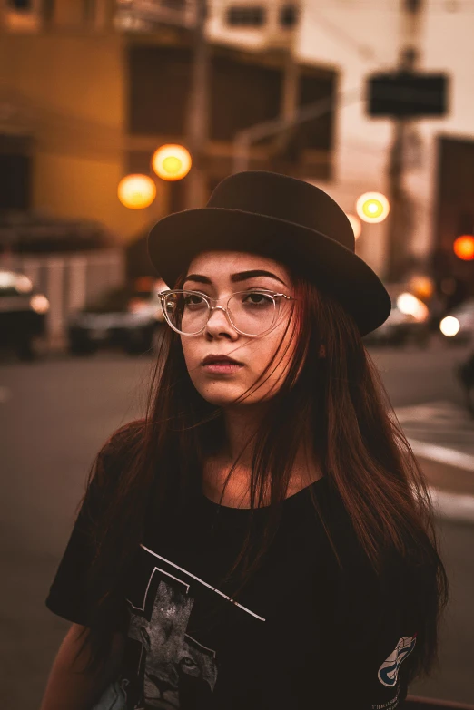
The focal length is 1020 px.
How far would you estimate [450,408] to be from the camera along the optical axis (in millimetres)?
13602

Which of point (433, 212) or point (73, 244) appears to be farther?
point (433, 212)

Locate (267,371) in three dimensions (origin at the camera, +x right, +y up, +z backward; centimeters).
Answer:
(5, -3, -179)

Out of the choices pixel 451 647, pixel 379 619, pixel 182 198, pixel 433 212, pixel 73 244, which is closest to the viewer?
pixel 379 619

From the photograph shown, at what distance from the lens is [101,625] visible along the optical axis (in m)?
1.93

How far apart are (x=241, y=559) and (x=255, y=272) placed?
1.62ft

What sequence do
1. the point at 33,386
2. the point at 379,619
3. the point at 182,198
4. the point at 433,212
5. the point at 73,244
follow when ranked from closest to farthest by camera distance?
the point at 379,619 < the point at 33,386 < the point at 73,244 < the point at 182,198 < the point at 433,212

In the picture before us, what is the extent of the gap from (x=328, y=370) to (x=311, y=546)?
1.06 feet

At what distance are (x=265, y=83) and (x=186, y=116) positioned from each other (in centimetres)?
462

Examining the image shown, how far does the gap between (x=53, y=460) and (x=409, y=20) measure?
4822cm

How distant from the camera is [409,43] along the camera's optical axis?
2258 inches

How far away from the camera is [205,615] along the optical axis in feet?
5.76

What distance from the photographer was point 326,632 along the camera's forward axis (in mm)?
1697

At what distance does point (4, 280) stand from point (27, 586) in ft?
51.3

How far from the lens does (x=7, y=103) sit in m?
32.0

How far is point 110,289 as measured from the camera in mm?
25109

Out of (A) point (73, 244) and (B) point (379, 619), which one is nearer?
(B) point (379, 619)

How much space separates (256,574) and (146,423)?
0.43 m

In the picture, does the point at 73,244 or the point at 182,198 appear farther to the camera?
the point at 182,198

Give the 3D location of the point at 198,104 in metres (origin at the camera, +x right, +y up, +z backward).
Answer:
(-0.89, 5.80, -23.67)

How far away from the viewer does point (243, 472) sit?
6.23ft

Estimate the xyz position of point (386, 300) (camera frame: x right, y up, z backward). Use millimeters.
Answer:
(277, 101, -1899)

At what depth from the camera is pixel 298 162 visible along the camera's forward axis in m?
40.4
